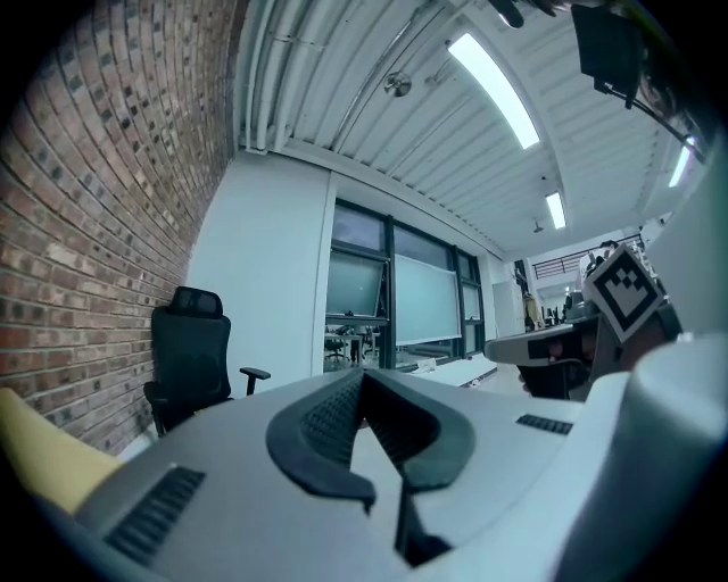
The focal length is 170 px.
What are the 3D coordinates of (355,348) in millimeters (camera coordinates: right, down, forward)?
(-79, 726, 1977)

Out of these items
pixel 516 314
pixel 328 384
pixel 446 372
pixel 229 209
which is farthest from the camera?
pixel 516 314

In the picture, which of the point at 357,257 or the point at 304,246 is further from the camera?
the point at 357,257

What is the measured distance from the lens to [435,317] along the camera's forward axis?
2658 millimetres

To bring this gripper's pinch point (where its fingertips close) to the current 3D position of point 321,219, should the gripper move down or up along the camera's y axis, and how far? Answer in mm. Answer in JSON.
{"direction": "up", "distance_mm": 728}

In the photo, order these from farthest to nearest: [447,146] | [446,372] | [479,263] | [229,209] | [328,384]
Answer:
[479,263]
[446,372]
[447,146]
[229,209]
[328,384]

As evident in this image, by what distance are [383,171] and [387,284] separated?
1538 millimetres

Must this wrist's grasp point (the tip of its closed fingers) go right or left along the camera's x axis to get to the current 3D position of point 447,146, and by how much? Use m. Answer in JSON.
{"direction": "right", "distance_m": 0.975}

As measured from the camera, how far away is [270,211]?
136.8 cm

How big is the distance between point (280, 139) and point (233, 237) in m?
0.963

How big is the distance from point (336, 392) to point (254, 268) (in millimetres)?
1443

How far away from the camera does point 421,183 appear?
7.169 ft

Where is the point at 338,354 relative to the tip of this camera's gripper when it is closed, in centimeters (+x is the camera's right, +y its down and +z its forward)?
(-27.6, 70.0, 174.7)

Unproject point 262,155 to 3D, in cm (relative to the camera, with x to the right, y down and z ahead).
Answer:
(-106.1, -141.4, 139.7)

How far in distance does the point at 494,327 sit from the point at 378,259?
307.4 cm

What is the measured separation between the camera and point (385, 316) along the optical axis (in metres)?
2.179

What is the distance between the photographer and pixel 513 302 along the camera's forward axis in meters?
2.867

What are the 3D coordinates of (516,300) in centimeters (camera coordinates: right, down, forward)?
(337.8, 28.3, 298.4)

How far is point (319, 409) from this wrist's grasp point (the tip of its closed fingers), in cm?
5.1

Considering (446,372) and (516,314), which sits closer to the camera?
(446,372)

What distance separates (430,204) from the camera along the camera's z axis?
8.210 feet

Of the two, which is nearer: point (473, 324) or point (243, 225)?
point (243, 225)

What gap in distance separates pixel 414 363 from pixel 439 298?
46.91 inches

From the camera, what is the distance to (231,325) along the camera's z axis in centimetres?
107.2

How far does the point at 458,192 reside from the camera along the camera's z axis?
2.250m

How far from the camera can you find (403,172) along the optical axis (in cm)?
201.1

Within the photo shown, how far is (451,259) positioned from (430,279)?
3.110ft
